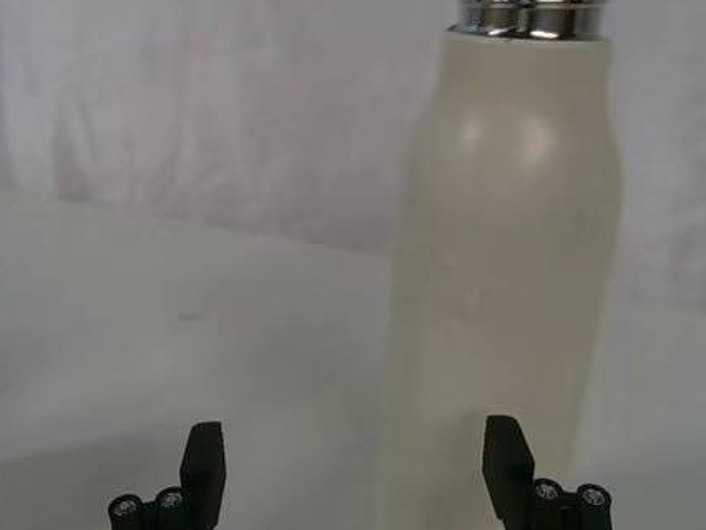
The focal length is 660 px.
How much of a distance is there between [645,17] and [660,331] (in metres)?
0.232

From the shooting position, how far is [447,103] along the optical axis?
18.9 cm

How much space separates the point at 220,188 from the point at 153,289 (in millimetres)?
204

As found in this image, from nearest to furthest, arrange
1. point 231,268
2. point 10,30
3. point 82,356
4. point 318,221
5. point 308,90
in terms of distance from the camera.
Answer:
point 82,356
point 231,268
point 308,90
point 318,221
point 10,30

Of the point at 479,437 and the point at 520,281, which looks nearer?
the point at 520,281

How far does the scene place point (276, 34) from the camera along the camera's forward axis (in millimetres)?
582

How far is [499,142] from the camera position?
179 millimetres

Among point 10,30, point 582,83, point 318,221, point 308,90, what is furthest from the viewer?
point 10,30

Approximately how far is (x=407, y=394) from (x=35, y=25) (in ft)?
2.114

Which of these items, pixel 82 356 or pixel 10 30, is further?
pixel 10 30

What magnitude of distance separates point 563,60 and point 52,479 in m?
0.274

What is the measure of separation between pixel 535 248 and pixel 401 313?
0.053m

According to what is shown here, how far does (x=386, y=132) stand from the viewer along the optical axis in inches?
22.78

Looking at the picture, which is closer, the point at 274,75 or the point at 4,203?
the point at 274,75

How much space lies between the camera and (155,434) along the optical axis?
0.329m

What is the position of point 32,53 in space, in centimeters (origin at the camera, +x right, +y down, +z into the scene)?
(-34.8, -22.9, 68.1)

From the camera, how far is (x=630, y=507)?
0.299 m

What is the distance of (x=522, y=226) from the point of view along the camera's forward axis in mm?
180

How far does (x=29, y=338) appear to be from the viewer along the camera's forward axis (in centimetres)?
40.6

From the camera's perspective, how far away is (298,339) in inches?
16.58

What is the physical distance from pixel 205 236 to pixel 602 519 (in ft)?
1.573

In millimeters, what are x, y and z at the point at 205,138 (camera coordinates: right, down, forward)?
(-148, -127, 643)

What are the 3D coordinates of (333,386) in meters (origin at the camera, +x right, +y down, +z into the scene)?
(-0.012, 0.068, 0.375)
